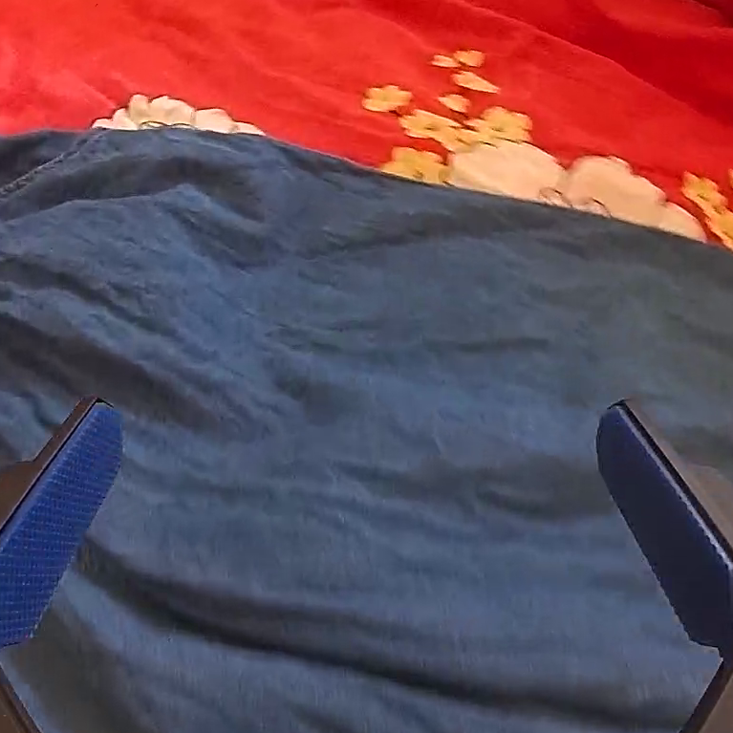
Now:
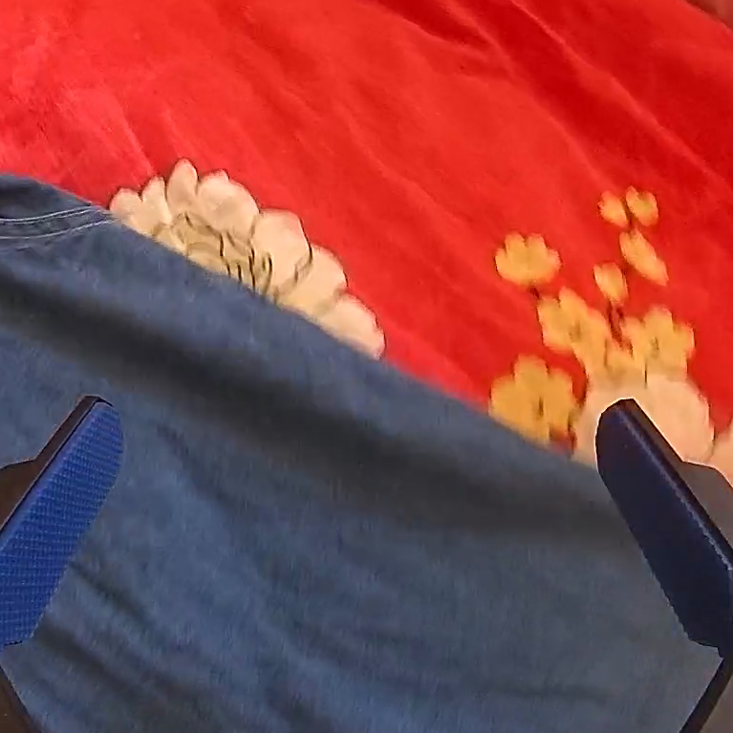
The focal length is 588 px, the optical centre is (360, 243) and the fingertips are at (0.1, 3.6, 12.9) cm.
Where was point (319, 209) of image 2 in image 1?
[235, 103]
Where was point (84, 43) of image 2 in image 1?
[42, 50]
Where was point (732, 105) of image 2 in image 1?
out of view
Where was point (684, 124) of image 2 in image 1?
out of view
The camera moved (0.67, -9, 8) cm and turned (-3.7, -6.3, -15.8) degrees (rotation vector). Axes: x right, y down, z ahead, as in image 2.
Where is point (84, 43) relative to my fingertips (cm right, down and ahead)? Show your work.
In image 1: (42, 50)
Lens distortion: too large to triangulate
Depth by eye ≈ 23.4 cm
Right of the camera ≈ -12.5 cm
Down from the camera ≈ -9.1 cm
From the fingertips = (right, down, depth) - fingertips = (-12.5, -9.1, 23.4) - (0.1, 3.6, 12.9) = (-12.6, -12.7, 10.5) cm
Between the fingers? no
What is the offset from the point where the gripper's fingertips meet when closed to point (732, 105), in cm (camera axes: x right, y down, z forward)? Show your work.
In image 1: out of view, so can't triangulate
Depth by eye ≈ 24.3 cm
Right of the camera ≈ 18.4 cm
Down from the camera ≈ -6.8 cm
From the fingertips = (right, down, depth) - fingertips = (18.4, -6.8, 24.3) - (0.1, 3.6, 12.9) = (18.3, -10.4, 11.4) cm
Between the fingers? no
